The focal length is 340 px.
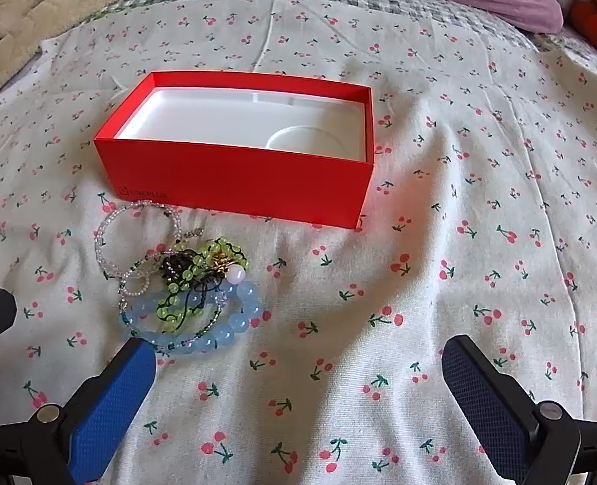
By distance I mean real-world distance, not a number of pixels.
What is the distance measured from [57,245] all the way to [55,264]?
0.049ft

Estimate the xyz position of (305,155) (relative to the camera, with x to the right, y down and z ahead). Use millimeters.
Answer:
(4, -47, 180)

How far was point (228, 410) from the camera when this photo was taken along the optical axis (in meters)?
0.157

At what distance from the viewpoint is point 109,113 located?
0.276m

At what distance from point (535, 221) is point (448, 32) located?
0.289 meters

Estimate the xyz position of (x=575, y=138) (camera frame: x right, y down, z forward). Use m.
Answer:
(0.325, -0.123, 0.291)

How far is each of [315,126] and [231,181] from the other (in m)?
0.071

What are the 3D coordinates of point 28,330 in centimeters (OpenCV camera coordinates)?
(-17.1, 5.6, 16.2)

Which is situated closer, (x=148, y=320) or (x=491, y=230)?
(x=148, y=320)

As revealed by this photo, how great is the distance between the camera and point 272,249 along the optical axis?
8.32 inches

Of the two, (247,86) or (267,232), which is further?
(247,86)

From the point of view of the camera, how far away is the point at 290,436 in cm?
14.9

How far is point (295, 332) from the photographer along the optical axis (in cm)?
18.6

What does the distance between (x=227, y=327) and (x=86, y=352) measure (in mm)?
88

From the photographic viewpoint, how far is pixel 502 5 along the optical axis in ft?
1.526

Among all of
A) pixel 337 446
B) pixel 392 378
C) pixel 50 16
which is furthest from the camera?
pixel 50 16

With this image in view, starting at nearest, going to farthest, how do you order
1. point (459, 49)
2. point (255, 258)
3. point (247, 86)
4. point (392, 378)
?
point (392, 378)
point (255, 258)
point (247, 86)
point (459, 49)

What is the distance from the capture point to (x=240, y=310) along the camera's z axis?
0.191 metres

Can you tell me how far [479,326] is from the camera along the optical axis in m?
0.180

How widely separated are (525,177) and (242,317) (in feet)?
0.866

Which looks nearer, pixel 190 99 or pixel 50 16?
pixel 190 99

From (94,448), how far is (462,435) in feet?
0.552

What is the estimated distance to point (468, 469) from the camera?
0.134 metres
